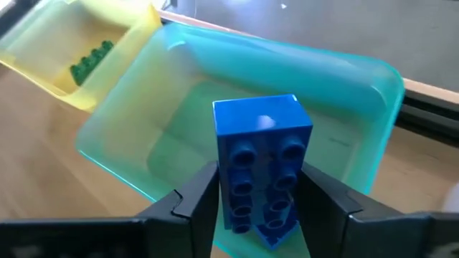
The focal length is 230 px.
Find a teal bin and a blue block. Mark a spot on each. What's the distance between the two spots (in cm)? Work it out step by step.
Teal bin: pixel (179, 129), depth: about 23.4 cm
Blue block: pixel (262, 165), depth: about 8.4 cm
Gap in the image plane: about 6.6 cm
Depth gap = 23.4 - 8.4 = 15.0 cm
Distance = sqrt(gap in the image plane^2 + depth gap^2) = sqrt(6.6^2 + 15.0^2) = 16.4 cm
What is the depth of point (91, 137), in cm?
17.7
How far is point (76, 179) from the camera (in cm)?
24.2
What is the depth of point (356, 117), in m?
0.182
